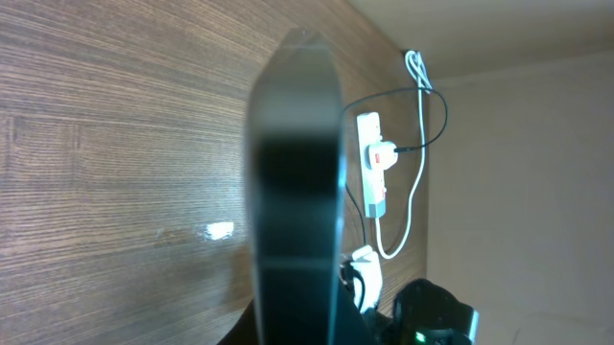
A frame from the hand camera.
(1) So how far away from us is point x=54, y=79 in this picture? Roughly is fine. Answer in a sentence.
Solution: From the lens, point x=54, y=79 is about 9 inches away.
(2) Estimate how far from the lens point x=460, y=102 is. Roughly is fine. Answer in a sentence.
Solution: In camera coordinates, point x=460, y=102 has a depth of 35 inches.
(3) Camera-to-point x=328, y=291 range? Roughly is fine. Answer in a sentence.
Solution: Point x=328, y=291 has a depth from the camera of 2 inches.
